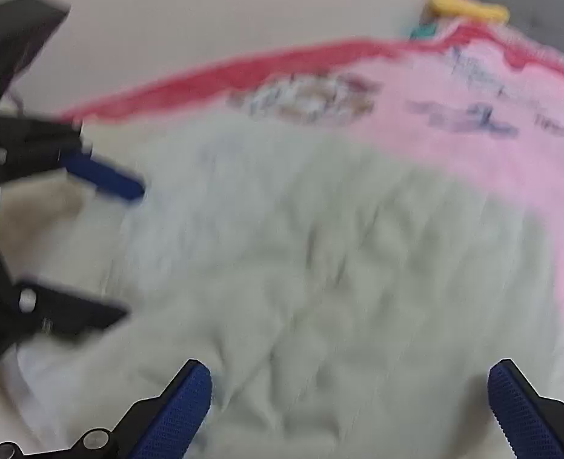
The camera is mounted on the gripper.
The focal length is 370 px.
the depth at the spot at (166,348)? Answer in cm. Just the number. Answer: 13.7
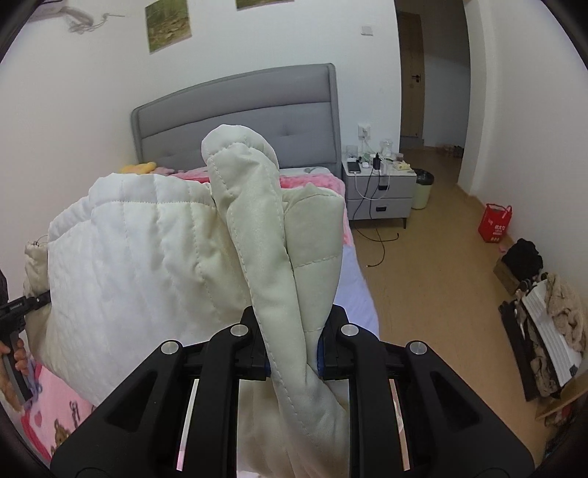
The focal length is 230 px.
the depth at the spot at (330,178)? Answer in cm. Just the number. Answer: 115.6
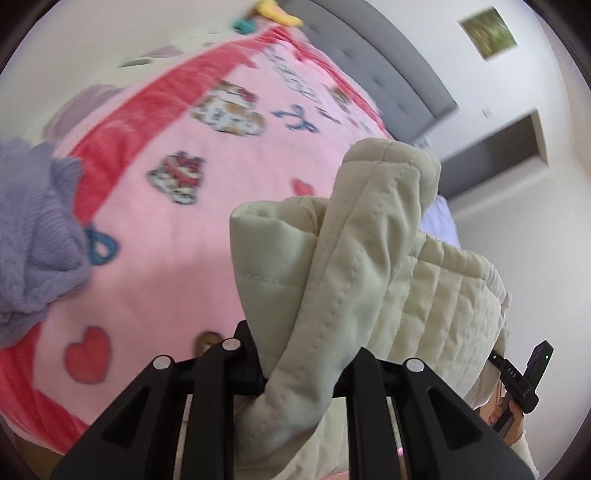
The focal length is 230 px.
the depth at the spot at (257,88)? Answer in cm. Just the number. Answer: 55.0
